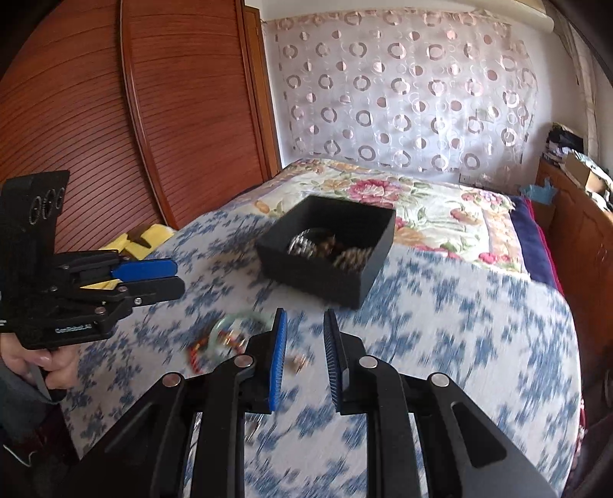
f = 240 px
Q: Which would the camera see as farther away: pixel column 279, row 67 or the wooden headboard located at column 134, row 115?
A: pixel column 279, row 67
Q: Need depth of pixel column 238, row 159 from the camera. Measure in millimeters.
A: 1174 mm
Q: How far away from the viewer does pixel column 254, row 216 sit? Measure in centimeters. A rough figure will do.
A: 42 cm
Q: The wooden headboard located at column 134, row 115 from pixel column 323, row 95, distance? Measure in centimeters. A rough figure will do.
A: 167 cm
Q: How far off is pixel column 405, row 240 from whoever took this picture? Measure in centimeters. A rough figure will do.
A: 76 cm
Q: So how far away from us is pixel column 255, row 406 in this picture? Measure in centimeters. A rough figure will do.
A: 6 cm
